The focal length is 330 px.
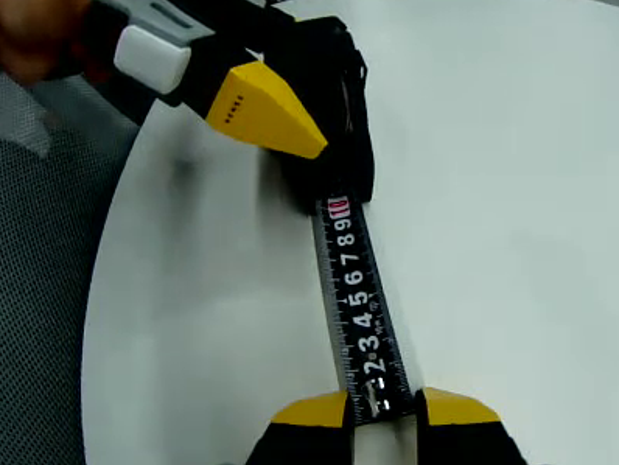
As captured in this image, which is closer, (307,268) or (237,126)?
(237,126)

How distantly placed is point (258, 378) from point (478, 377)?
97 mm

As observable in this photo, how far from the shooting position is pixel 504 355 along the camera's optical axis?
0.381ft

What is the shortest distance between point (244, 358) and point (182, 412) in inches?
1.80

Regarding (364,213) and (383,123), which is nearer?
(364,213)

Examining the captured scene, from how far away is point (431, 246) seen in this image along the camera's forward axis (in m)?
0.154

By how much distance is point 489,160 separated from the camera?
0.175m

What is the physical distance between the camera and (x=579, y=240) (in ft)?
0.435

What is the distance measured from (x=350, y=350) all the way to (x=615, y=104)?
0.306m

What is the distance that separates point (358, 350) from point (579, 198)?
156 millimetres

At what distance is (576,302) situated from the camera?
0.383 ft

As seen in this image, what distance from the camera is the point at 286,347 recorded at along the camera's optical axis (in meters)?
0.144

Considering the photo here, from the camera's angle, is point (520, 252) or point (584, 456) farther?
point (520, 252)

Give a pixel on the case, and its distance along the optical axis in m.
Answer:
(328,103), 0.136 m

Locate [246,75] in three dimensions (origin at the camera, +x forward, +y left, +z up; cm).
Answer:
(11.3, 2.6, 5.8)

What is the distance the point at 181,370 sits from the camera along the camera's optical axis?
0.149m

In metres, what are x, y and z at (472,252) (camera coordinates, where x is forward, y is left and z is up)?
(0.146, -0.079, -0.010)

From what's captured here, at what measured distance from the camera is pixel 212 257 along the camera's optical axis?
0.597ft
